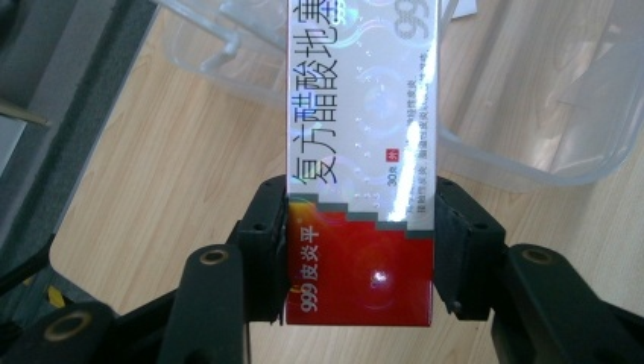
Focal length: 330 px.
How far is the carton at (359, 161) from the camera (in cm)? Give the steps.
Physical size: about 3.9 cm
Edge pixels: (288, 161), (435, 163)
Apparent size = sqrt((435 - 288)^2 + (163 - 161)^2) = 147 px
Depth = focal length * physical size / apparent size = 330 * 3.9 / 147 = 8.8 cm
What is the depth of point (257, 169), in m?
0.36
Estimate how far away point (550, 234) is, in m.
0.27
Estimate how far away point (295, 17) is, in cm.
8.5
